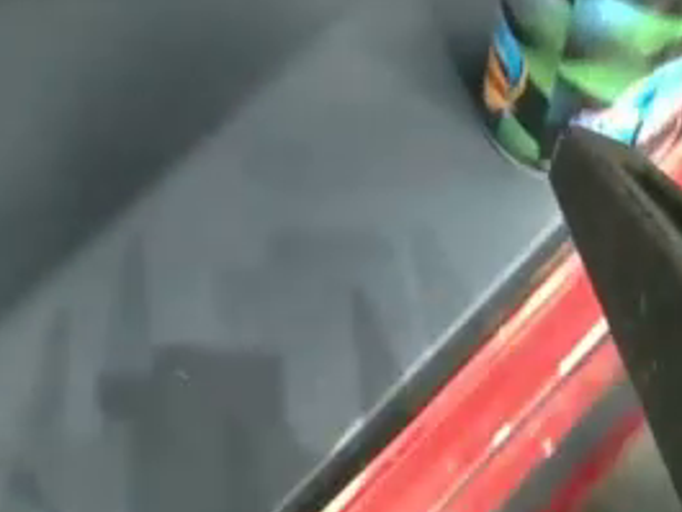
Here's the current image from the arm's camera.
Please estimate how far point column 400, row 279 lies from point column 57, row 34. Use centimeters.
Roughly 19.0 cm.

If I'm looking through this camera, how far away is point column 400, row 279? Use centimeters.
It's about 30.7 cm away.

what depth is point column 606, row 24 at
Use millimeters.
Estimated at 232 mm.

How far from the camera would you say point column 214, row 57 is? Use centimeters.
Close to 34.9 cm.

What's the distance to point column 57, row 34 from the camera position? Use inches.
Its depth is about 14.2 in.

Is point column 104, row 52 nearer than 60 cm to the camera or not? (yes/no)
Yes.

